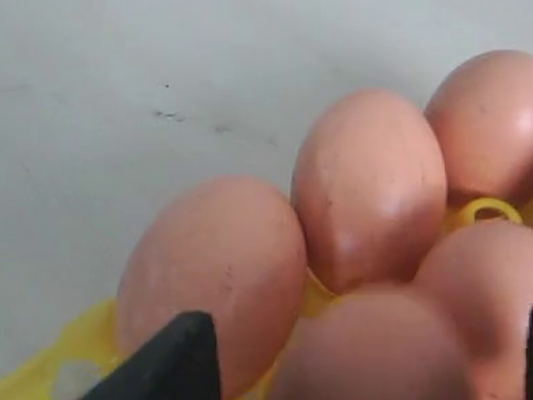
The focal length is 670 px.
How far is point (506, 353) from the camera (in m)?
0.136
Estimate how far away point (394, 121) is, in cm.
17.5
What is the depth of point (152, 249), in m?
0.157
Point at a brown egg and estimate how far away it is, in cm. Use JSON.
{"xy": [223, 253], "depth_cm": 15.2}
